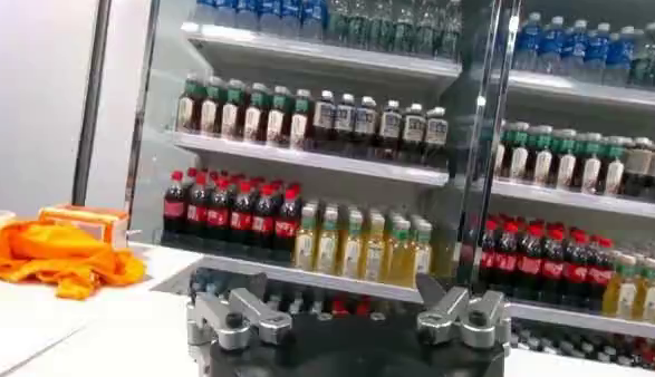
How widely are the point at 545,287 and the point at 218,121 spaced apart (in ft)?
3.751

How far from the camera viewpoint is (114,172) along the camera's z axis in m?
1.720

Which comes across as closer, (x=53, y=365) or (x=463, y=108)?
(x=53, y=365)

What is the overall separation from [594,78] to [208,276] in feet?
4.849

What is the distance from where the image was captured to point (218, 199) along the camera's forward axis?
1129 mm

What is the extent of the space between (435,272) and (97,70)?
177.3 centimetres

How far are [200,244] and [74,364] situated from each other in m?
0.754

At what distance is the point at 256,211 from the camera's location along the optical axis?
113.0 centimetres

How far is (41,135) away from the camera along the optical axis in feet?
5.733

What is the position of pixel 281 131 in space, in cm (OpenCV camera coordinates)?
(-14.5, -18.1, 116.4)

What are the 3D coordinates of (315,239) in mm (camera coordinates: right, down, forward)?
(-38, 157, 1141)

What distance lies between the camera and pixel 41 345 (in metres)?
0.403

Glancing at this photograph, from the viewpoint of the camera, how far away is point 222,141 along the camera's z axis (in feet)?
3.711

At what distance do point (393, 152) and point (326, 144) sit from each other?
21.4 cm

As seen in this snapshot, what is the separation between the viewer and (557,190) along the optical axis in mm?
1138

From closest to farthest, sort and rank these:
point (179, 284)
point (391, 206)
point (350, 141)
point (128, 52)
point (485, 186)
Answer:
point (179, 284) → point (485, 186) → point (350, 141) → point (391, 206) → point (128, 52)

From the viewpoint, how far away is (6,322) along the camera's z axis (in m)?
0.440

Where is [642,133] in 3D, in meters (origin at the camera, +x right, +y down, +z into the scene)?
(1.186, -0.208, 1.395)

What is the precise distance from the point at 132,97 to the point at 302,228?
117.8 cm

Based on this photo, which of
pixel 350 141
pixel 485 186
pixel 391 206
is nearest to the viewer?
pixel 485 186

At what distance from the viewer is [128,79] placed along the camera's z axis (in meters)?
1.743

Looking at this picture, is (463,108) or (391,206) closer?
(463,108)

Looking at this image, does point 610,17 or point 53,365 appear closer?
point 53,365
